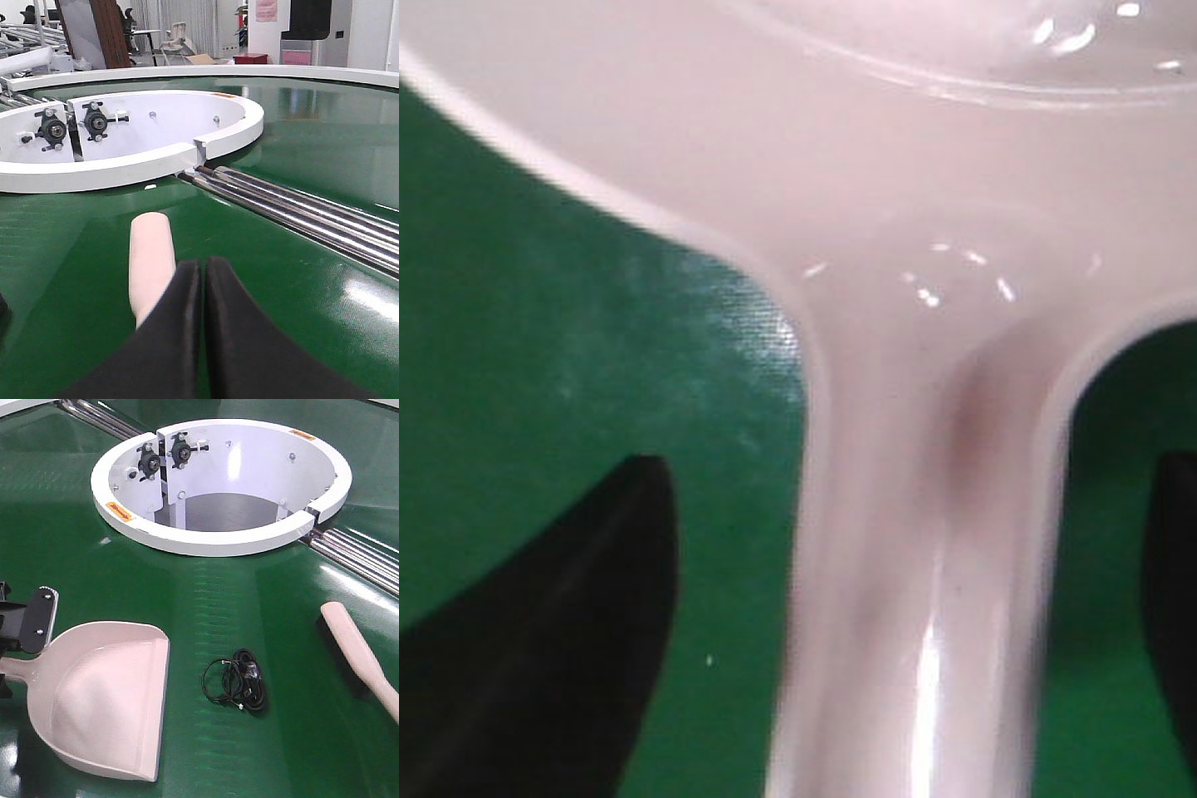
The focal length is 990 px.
- move to the dustpan handle seen at 916,640 in tool frame: left: 0.001 m, then down: 0.006 m, then back: 0.014 m
